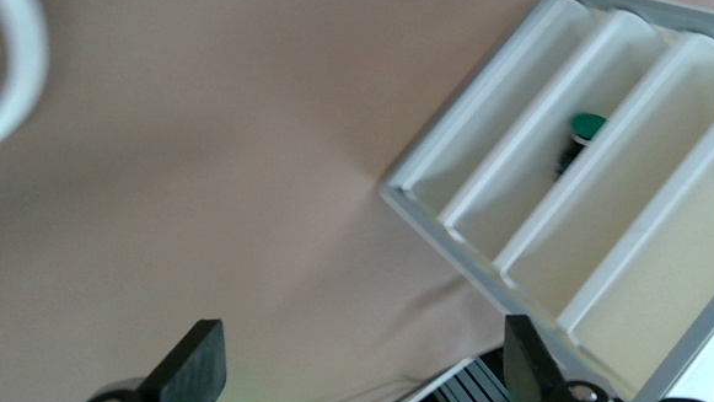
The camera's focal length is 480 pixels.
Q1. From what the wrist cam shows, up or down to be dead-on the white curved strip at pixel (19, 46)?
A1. up

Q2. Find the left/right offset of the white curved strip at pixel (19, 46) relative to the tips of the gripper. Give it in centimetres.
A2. left: 20.1

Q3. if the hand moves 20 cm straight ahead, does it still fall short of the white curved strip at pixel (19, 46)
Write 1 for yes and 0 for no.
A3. 0

